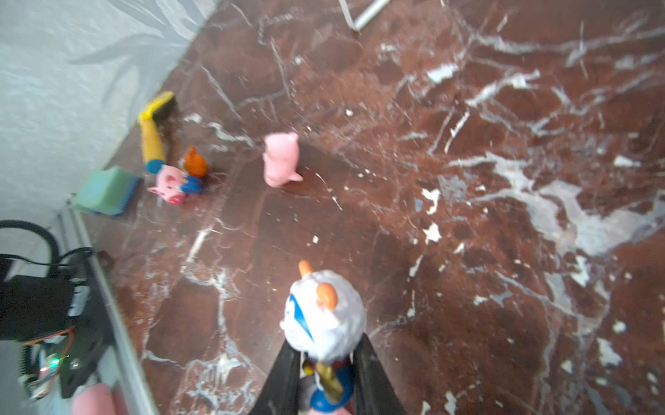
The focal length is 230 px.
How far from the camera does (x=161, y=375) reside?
0.672 feet

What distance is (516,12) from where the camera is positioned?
6.90 inches

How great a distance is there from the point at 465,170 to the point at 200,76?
1.457 feet

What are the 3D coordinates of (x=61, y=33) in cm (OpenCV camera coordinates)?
(-46.7, -29.4, 41.7)

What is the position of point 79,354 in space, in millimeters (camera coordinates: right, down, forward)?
(-266, 148, 253)

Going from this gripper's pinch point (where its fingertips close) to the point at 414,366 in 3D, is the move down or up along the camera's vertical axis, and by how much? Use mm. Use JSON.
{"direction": "down", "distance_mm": 29}

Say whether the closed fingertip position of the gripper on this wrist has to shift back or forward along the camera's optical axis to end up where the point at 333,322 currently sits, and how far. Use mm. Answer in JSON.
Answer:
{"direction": "back", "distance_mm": 21}

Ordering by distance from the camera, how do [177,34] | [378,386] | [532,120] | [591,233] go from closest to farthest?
[378,386] → [591,233] → [532,120] → [177,34]

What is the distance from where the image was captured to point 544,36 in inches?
6.28

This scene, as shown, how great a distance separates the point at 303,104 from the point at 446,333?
22.8 cm

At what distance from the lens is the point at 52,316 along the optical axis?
0.841ft

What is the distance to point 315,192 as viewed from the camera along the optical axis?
7.90 inches

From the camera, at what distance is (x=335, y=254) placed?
17.1cm

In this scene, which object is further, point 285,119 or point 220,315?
point 285,119

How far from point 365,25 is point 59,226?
63.9 centimetres

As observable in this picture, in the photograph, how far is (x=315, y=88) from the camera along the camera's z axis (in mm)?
252

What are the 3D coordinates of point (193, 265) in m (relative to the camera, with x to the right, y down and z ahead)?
(-0.133, 0.054, 0.238)

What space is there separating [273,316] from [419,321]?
0.10 metres

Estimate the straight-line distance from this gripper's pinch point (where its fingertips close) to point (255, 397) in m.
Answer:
0.11

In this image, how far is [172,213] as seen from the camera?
0.954ft

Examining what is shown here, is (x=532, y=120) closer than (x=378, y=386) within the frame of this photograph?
No

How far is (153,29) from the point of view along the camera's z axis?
1.646ft

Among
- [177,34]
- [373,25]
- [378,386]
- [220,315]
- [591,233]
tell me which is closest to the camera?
[378,386]

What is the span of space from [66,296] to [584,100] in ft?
1.63

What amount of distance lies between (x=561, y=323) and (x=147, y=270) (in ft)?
1.17

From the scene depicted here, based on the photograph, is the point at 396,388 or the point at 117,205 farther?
the point at 117,205

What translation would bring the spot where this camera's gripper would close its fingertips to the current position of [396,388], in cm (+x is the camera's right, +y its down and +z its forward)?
(4.0, 4.1, 3.2)
